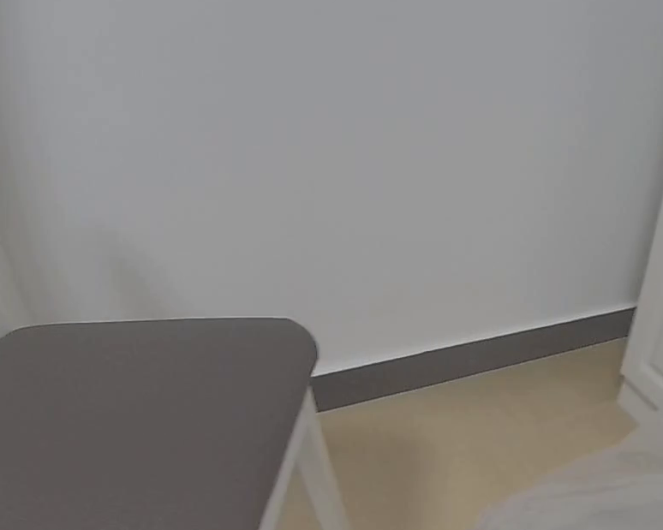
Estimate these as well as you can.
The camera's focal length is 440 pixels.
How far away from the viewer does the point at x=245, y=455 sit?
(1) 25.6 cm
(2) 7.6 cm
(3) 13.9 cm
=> 1
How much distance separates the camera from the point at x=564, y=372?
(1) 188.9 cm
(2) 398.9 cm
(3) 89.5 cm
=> 3
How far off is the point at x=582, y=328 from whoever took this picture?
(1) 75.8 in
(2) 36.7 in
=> 2
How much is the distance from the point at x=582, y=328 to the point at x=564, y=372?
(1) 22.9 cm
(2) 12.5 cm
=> 2
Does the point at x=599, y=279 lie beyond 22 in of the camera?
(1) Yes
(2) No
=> 1
